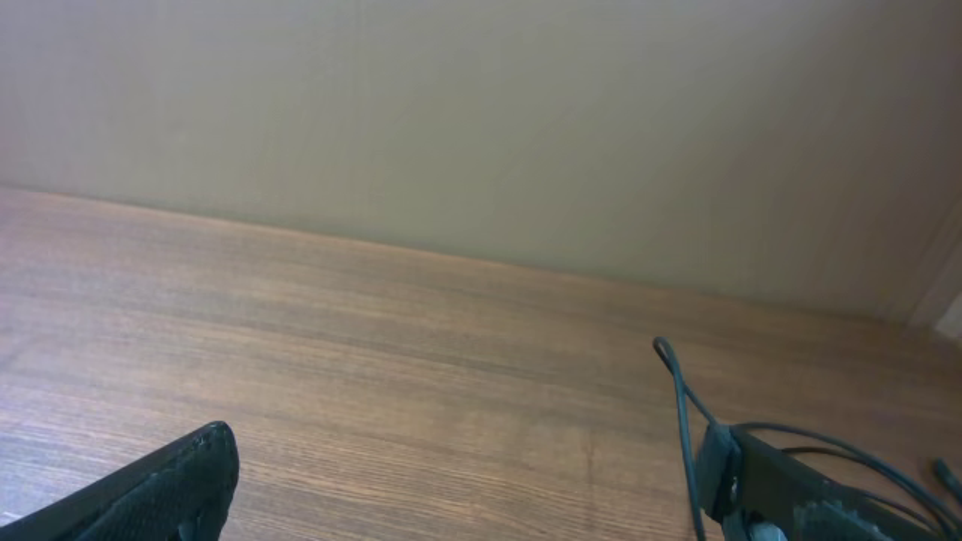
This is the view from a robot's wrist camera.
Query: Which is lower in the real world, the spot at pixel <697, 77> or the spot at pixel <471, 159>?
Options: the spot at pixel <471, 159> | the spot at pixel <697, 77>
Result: the spot at pixel <471, 159>
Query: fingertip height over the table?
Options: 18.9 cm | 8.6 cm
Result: 18.9 cm
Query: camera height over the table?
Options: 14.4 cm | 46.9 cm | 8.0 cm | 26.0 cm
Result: 26.0 cm
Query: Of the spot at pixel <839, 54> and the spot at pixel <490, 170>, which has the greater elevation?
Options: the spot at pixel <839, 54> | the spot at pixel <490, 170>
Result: the spot at pixel <839, 54>
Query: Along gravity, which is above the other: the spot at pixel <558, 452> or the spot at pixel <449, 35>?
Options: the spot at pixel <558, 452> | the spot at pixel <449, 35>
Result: the spot at pixel <449, 35>
